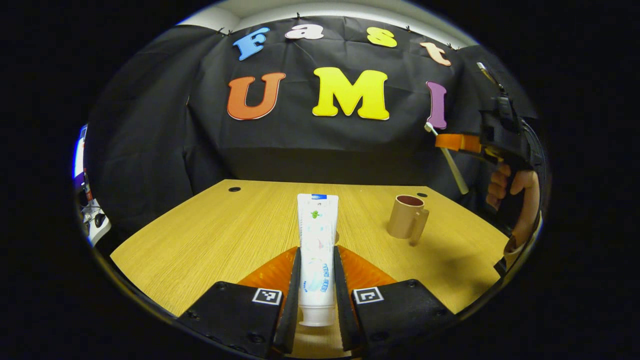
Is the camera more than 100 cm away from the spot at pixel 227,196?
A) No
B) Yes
A
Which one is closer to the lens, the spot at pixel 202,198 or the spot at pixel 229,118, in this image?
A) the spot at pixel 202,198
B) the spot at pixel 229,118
A
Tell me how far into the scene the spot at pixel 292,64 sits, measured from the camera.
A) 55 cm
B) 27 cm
A
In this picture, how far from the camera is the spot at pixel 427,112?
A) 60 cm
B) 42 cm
A
